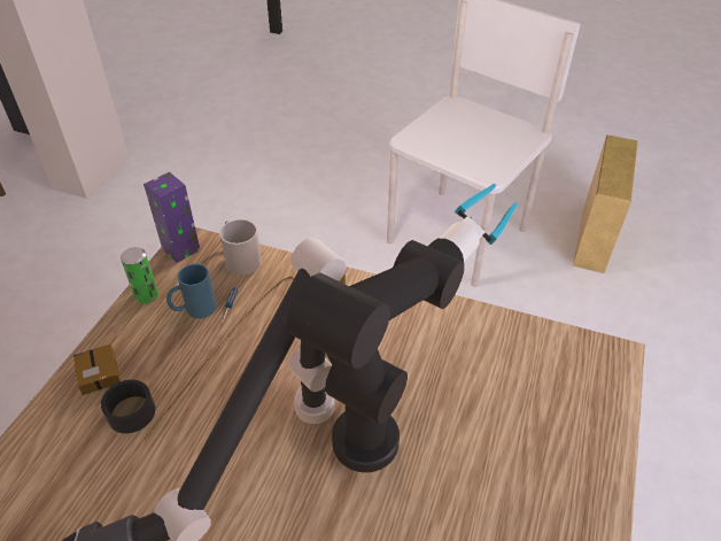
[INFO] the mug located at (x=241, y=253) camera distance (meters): 1.5
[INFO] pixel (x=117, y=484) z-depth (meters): 1.2
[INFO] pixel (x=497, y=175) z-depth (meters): 2.1
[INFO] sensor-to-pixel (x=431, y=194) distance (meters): 2.8
